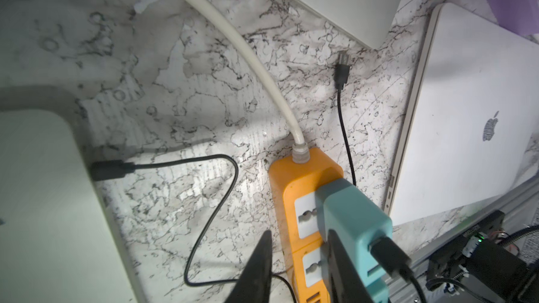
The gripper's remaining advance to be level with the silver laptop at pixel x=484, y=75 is 15.3 cm.
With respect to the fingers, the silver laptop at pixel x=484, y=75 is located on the right.
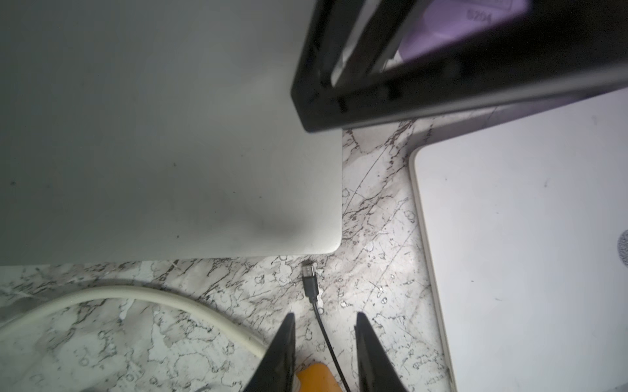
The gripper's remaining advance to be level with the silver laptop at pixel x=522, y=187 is 6.6 cm.
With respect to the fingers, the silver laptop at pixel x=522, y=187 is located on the right.
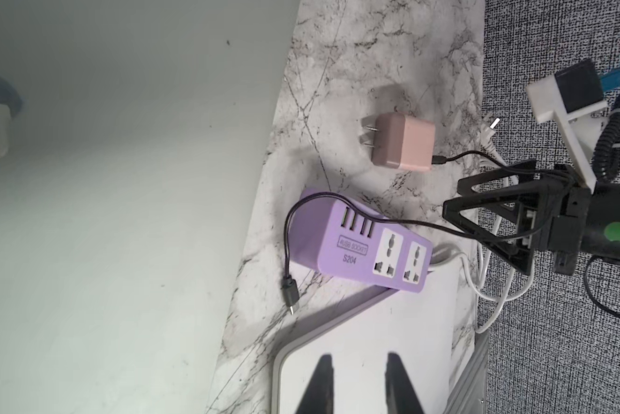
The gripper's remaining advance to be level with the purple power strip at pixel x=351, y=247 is 10.8 cm.
